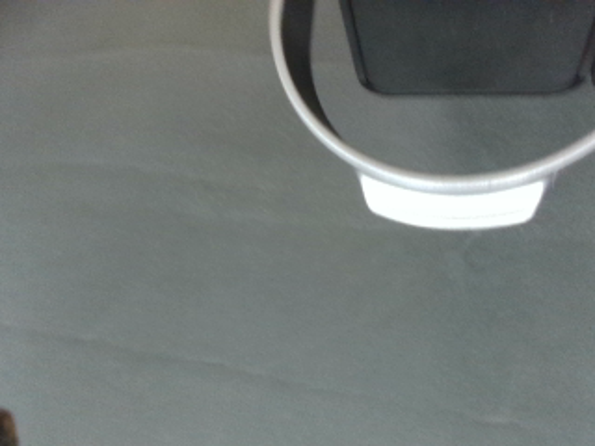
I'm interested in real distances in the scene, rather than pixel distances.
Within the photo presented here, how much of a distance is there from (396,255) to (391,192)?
0.722 ft

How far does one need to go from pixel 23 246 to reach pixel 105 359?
12.6 cm

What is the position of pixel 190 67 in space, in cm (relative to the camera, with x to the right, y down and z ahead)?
(-10.3, -13.7, 50.7)

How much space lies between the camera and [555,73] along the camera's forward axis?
0.963ft

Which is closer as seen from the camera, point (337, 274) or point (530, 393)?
point (530, 393)

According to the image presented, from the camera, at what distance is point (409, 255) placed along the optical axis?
390mm

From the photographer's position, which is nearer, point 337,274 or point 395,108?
point 337,274

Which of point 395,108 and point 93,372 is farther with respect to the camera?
point 395,108

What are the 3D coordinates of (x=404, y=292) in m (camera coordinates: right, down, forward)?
(0.065, 0.047, 0.381)

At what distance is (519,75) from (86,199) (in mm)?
340

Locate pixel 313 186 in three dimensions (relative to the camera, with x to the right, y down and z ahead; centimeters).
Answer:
(0.5, -2.8, 43.9)

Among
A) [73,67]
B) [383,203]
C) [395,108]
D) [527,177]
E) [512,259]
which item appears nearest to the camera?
[527,177]

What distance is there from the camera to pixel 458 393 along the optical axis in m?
0.349

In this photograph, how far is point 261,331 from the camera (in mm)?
395

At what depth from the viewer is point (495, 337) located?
35.6cm

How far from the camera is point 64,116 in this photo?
0.518 m

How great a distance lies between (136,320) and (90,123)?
0.194 meters

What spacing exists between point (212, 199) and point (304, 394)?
16.7 cm

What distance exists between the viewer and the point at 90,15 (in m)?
0.574

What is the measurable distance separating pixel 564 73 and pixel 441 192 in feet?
0.545

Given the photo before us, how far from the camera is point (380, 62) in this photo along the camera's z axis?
1.013 feet

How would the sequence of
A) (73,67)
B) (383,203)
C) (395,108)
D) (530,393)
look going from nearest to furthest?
1. (383,203)
2. (530,393)
3. (395,108)
4. (73,67)

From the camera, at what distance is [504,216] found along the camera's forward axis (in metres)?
0.171
